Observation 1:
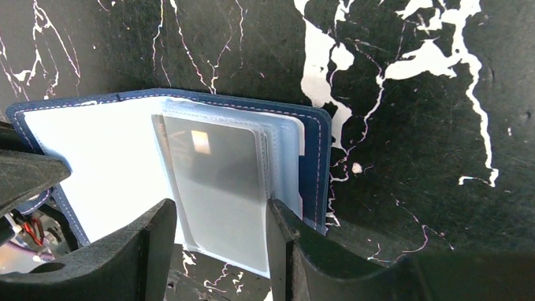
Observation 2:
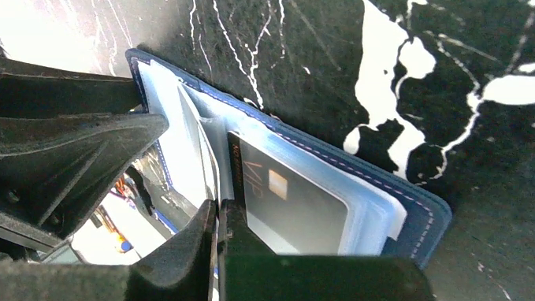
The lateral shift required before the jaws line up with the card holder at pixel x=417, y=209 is six centimetres to the right.
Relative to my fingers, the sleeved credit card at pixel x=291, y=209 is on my right.
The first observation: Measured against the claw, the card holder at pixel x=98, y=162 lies left.
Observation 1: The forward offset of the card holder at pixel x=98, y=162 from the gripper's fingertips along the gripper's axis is four centimetres.
